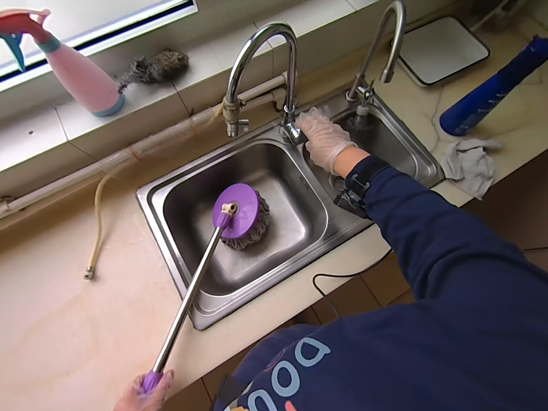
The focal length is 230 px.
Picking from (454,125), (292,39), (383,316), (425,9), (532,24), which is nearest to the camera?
(383,316)

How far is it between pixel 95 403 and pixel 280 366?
52.1 centimetres

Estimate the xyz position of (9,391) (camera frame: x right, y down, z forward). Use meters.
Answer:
(-0.601, 0.424, 0.527)

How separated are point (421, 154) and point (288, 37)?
496 millimetres

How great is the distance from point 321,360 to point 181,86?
1.918 feet

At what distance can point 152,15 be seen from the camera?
0.504 m

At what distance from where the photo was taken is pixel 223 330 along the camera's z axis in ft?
1.753

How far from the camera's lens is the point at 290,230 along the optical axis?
789 millimetres

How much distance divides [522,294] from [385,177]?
217 millimetres

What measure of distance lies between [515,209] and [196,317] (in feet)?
4.564

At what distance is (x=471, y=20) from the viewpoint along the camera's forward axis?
795 millimetres

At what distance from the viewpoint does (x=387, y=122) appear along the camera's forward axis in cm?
69.8

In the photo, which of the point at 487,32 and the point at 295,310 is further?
the point at 487,32

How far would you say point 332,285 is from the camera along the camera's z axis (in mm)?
558

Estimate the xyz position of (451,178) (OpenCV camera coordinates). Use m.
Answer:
(0.480, -0.073, 0.625)

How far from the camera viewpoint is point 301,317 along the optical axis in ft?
1.738

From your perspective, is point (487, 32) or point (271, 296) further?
point (487, 32)

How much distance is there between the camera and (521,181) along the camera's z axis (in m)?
0.969

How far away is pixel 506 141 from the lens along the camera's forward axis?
0.786 metres

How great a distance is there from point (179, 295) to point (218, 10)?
668mm

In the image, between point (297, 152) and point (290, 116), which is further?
point (297, 152)

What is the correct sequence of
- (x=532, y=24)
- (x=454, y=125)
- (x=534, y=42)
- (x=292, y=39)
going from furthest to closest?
(x=532, y=24)
(x=454, y=125)
(x=534, y=42)
(x=292, y=39)

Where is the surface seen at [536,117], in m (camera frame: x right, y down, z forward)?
(0.811, -0.272, 0.715)
